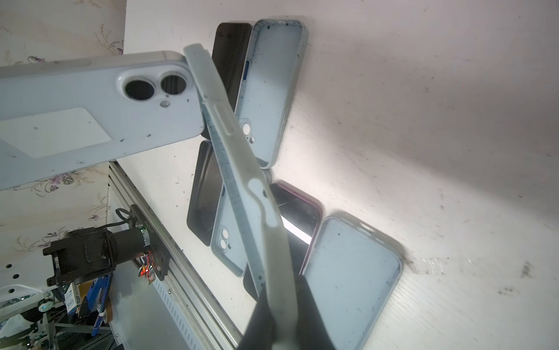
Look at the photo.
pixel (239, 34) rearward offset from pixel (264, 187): 16 cm
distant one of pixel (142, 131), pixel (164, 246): Pixel (164, 246)
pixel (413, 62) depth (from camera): 15 cm
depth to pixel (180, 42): 34 cm
